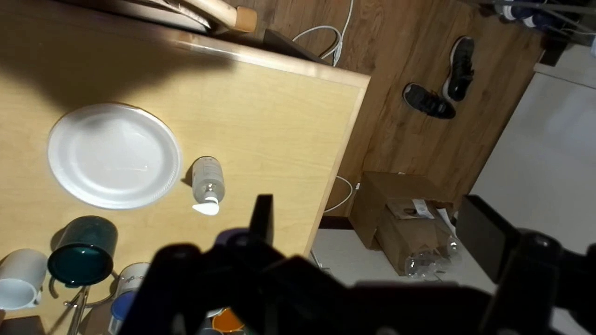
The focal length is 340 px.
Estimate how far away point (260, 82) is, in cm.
65.3
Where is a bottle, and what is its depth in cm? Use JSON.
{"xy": [208, 183], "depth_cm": 61.1}
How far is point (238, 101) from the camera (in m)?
0.658
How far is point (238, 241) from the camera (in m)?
0.114
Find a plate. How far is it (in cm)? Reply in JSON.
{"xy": [115, 155], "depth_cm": 63.3}
